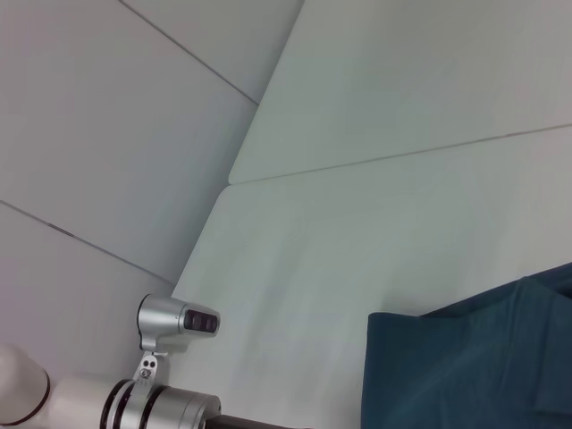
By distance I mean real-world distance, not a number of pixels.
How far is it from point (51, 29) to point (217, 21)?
310 millimetres

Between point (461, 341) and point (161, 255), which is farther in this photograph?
point (161, 255)

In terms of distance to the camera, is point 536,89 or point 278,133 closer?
point 536,89

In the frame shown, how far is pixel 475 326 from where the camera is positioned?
445 millimetres

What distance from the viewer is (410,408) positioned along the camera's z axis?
45.6 centimetres

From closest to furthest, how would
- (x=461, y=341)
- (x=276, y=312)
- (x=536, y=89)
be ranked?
(x=461, y=341)
(x=536, y=89)
(x=276, y=312)

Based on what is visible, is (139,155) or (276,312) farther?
(139,155)

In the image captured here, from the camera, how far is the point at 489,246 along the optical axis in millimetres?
491

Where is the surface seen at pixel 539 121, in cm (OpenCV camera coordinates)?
(23.5, -9.1, 51.7)

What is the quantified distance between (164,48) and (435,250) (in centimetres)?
69.8

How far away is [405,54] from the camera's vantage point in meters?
0.754

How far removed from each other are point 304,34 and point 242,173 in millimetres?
318

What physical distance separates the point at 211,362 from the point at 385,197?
0.338 m

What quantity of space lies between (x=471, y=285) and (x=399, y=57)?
39.4 cm

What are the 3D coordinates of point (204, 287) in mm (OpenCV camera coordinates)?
(-142, 115, 884)

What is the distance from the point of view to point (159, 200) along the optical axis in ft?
3.329

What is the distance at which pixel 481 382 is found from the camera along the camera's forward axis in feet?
1.380

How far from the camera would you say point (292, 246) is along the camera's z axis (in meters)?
0.740

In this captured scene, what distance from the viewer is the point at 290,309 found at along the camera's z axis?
673 millimetres

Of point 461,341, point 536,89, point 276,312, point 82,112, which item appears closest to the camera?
point 461,341

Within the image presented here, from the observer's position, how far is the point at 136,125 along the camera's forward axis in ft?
3.241

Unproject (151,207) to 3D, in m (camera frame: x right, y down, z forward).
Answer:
(-0.259, -0.017, 1.007)
